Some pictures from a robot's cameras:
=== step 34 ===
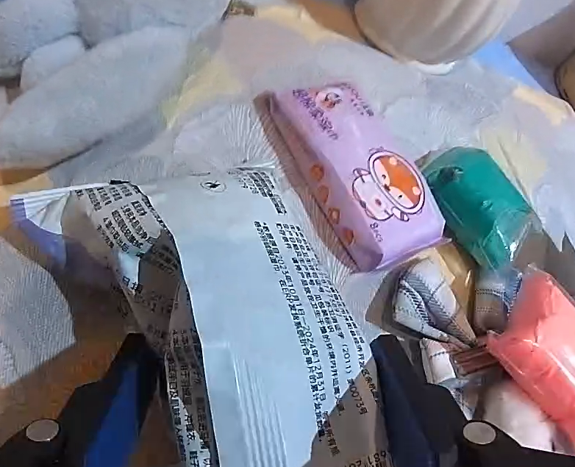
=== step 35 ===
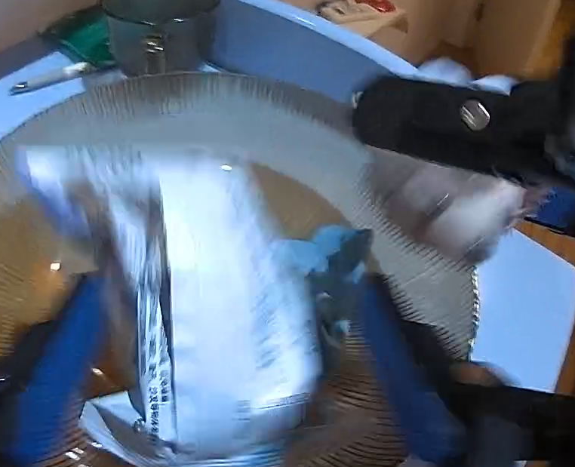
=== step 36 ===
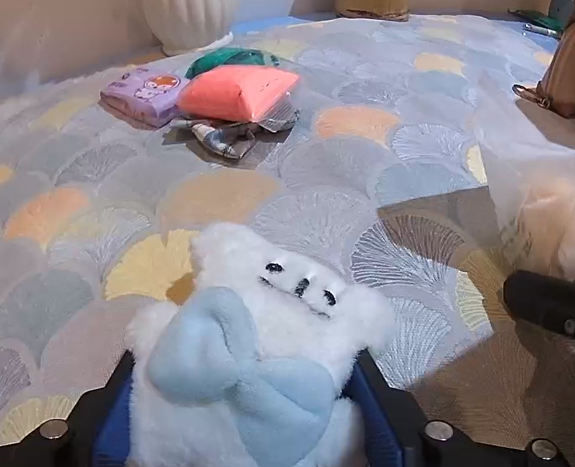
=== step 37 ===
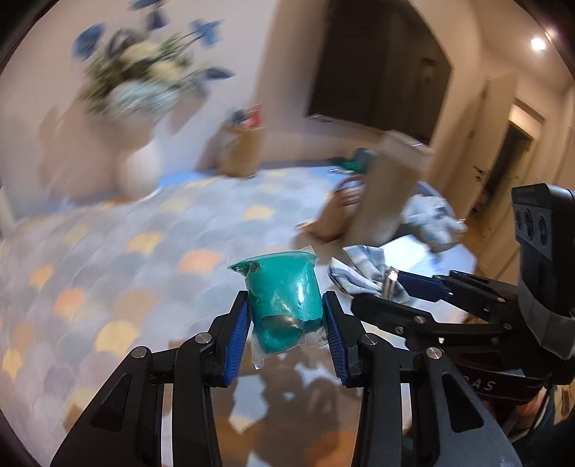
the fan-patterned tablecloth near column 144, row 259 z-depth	24.8 centimetres
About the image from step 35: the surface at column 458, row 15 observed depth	213.9 centimetres
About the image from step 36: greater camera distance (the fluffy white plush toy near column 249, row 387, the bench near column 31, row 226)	The bench
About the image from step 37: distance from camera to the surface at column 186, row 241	28.9 centimetres
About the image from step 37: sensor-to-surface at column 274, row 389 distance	17.1 centimetres
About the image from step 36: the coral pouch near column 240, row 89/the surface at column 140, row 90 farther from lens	The surface at column 140, row 90
